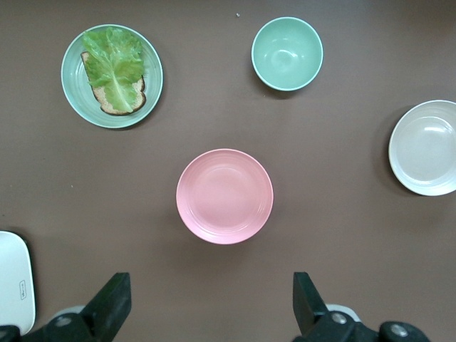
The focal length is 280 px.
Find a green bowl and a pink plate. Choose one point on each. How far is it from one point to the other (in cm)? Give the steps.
Green bowl: pixel (287, 46), depth ≈ 54.7 cm
Pink plate: pixel (224, 196), depth ≈ 58.7 cm
Gap across the image ≈ 32.6 cm
Depth gap = 58.7 − 54.7 = 4.0 cm
Distance = √(gap across the image² + depth gap²) = √(32.6² + 4.0²) = 32.8 cm
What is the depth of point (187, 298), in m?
0.608
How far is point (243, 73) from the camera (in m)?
0.566
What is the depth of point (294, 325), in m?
0.615
